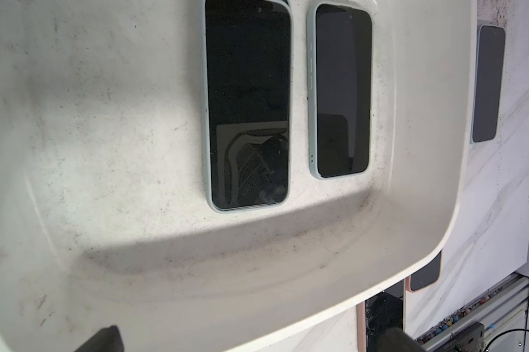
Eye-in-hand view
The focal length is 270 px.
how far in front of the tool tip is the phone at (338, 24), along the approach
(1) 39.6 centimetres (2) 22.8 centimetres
(2) 22.8 centimetres

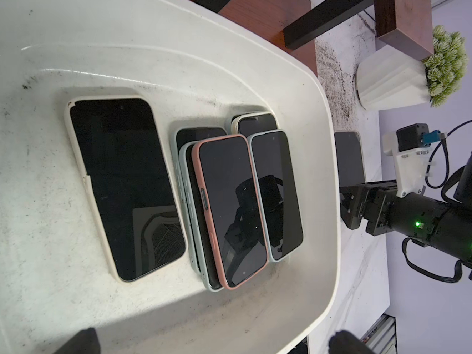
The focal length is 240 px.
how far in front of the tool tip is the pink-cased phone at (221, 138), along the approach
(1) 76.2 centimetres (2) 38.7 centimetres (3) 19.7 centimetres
(3) 19.7 centimetres

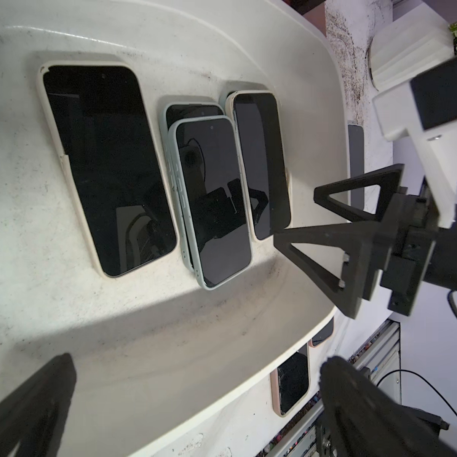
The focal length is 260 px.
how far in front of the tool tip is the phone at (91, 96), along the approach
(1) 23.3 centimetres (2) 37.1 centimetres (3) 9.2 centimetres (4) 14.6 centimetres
(4) 14.6 centimetres

